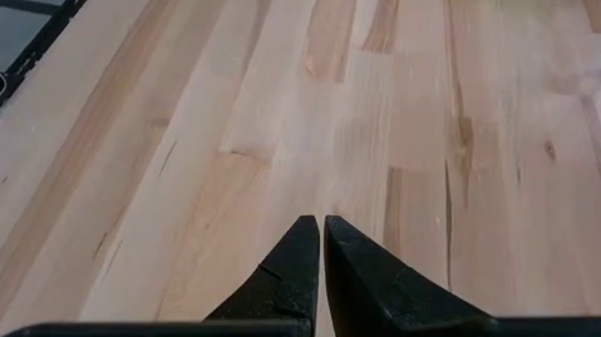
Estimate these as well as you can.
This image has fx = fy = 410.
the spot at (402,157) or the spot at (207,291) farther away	spot at (402,157)
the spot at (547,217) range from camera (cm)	29.6
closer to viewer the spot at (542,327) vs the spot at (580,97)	spot at (542,327)
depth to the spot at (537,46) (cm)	40.7
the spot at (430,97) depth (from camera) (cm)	36.0
